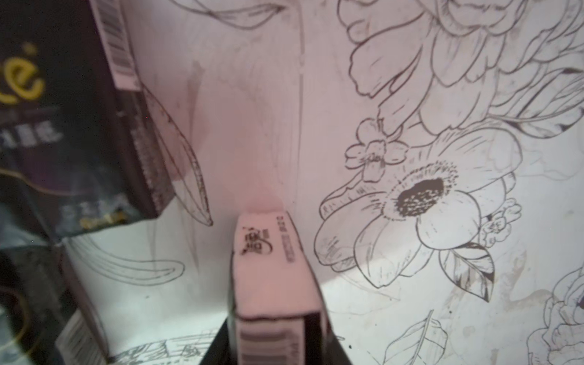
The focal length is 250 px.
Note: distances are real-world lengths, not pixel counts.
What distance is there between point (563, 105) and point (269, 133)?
0.131 meters

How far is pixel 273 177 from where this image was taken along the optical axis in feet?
0.299

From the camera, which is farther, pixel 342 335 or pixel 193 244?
pixel 342 335

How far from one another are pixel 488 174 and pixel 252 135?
0.107 m

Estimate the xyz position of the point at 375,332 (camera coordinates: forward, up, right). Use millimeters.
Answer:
(129, -72, 43)

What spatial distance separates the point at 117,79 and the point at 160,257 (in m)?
0.058

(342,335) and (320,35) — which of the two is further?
(342,335)

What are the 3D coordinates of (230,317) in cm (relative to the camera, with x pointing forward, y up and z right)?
(6.5, -3.4, -1.7)

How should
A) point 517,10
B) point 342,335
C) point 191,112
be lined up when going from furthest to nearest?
point 342,335, point 517,10, point 191,112

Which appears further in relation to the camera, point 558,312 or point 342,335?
point 558,312

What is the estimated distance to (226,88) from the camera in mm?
78

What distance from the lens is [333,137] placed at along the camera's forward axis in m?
0.093

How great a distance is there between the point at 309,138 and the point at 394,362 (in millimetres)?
128

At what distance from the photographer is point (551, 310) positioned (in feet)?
0.529

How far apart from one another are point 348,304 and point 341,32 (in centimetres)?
10.6

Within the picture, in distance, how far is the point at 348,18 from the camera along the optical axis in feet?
0.274

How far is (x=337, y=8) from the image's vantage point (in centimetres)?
8.2

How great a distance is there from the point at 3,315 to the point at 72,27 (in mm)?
69

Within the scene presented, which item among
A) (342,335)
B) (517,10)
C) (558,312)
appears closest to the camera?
(517,10)

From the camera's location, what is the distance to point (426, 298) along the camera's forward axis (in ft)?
0.429

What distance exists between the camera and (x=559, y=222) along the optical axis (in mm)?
139

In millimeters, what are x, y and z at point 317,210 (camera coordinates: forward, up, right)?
(100, -11, 10)

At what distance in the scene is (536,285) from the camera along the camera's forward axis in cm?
15.0
